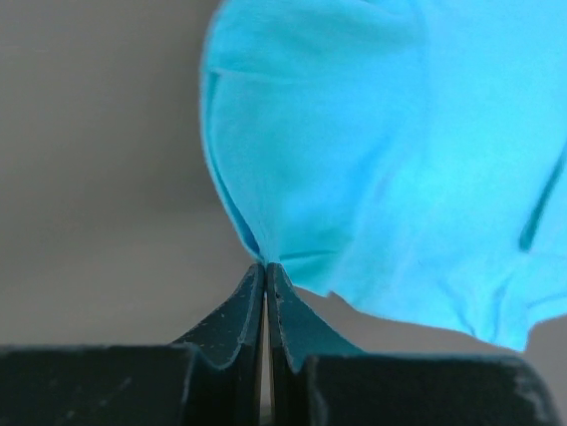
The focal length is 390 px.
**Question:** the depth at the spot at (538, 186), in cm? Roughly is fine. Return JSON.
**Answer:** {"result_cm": 26}

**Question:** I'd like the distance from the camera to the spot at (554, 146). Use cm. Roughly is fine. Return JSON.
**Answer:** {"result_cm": 25}

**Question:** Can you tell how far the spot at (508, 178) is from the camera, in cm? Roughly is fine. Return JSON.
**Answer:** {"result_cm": 25}

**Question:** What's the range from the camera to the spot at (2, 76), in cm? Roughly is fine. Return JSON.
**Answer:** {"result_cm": 16}

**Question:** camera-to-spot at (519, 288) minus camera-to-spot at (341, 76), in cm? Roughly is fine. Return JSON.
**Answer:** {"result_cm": 10}

